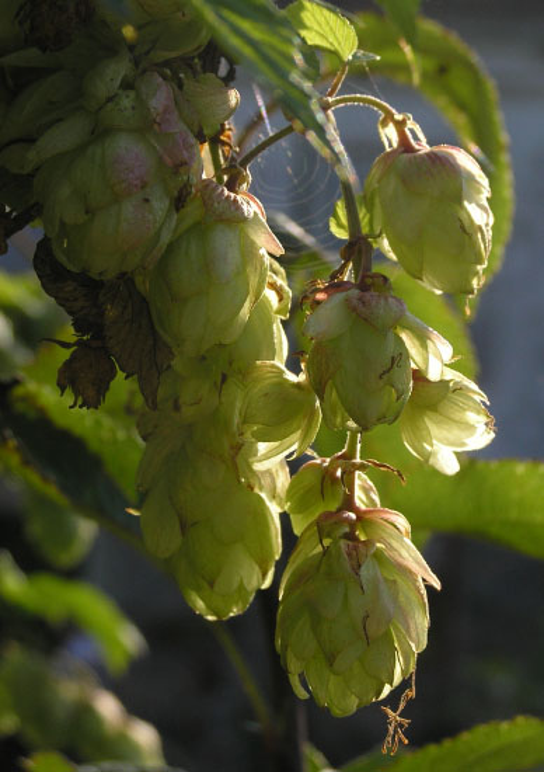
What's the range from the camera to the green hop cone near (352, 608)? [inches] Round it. 11
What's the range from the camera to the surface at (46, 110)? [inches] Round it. 10
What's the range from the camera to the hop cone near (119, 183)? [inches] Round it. 10
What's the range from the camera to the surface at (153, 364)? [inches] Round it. 11
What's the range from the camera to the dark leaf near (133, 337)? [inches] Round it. 11
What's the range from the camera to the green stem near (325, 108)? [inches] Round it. 11
